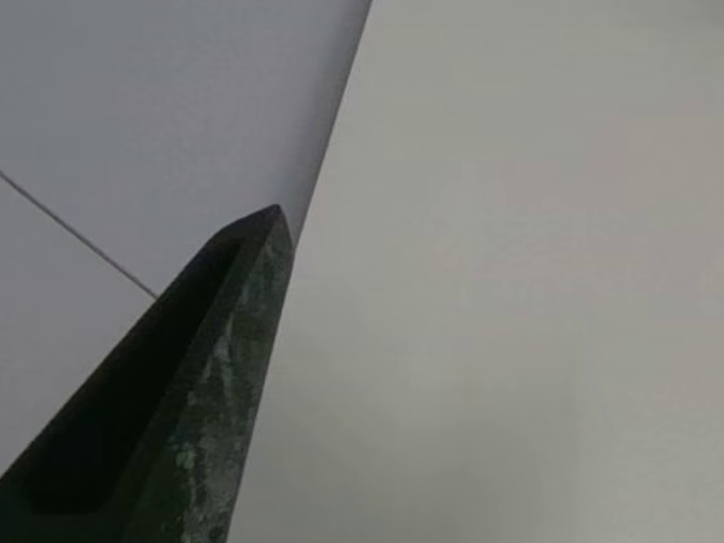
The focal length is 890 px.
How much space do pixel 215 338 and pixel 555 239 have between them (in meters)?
0.322

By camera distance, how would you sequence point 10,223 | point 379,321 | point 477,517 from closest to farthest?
point 10,223 < point 477,517 < point 379,321

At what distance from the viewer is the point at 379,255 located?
0.435 meters

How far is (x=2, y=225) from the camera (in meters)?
0.323

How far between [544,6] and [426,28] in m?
0.067

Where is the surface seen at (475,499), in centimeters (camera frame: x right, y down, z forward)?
(4.6, 9.2, 35.8)

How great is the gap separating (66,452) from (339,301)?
0.345 meters

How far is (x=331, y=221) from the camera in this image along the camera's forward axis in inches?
18.00

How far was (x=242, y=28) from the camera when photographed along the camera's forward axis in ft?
1.425

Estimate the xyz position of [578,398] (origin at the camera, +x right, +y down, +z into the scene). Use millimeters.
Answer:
(90, 53, 360)

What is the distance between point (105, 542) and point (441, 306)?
33.6 centimetres

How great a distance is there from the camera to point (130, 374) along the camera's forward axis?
0.095 metres

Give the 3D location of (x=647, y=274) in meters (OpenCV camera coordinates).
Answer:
(0.125, 0.002, 0.375)

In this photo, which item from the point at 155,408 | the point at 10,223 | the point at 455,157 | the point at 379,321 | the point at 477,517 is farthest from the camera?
the point at 455,157

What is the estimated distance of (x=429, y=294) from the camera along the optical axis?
0.414 m

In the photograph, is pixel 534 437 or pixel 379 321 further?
pixel 379 321

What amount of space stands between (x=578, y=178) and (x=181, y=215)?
17.8 centimetres

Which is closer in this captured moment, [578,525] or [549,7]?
[578,525]

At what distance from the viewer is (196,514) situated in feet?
0.299

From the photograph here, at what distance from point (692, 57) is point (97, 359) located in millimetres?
303

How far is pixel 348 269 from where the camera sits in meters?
0.439

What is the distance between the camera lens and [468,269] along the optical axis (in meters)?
0.413

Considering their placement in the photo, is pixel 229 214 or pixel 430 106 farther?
pixel 430 106
